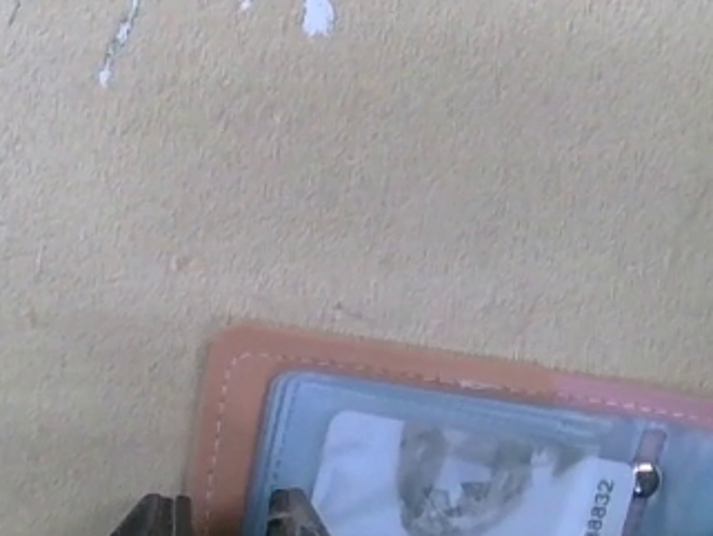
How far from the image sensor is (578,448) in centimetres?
16.6

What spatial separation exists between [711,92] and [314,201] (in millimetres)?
70

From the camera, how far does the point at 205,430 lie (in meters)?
0.15

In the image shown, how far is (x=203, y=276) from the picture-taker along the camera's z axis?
0.488 feet

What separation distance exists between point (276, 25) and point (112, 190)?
0.04 meters

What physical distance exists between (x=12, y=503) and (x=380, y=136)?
0.08 metres

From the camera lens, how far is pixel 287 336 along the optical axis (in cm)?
15.3

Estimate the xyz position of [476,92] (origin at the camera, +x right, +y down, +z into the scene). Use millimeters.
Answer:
(19, -28, 157)

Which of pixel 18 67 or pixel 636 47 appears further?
pixel 636 47

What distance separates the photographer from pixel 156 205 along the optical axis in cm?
14.6

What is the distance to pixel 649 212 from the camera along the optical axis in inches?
6.57

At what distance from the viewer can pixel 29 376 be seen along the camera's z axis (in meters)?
0.14

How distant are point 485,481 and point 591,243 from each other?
4.4cm

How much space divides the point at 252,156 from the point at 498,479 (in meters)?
0.07

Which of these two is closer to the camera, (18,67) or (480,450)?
(18,67)

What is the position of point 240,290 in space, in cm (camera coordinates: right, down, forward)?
(-1.8, 0.4, 15.1)

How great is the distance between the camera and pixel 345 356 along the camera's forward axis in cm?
15.6

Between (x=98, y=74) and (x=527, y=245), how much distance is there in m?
0.07

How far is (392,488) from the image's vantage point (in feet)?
0.52

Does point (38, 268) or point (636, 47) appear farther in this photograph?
point (636, 47)

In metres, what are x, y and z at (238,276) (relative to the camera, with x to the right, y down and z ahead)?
(-0.019, 0.002, 0.150)
